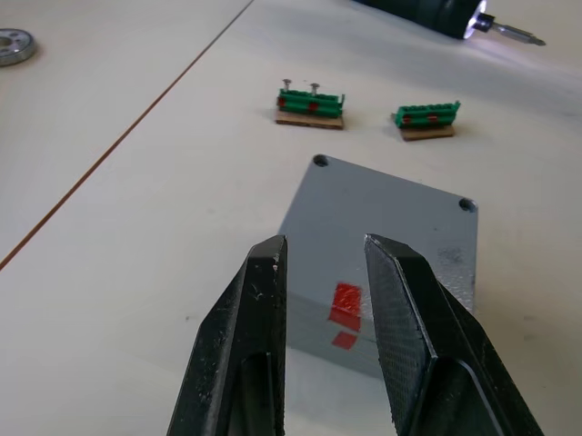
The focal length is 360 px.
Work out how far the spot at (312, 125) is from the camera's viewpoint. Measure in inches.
10.5 inches.
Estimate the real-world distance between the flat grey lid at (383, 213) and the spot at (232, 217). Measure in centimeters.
9.4 centimeters.
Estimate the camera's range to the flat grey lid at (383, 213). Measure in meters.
0.152 meters.
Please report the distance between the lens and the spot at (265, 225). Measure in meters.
0.208 meters.
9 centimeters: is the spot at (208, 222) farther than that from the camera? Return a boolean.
True
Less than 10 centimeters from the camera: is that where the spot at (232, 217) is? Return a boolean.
False
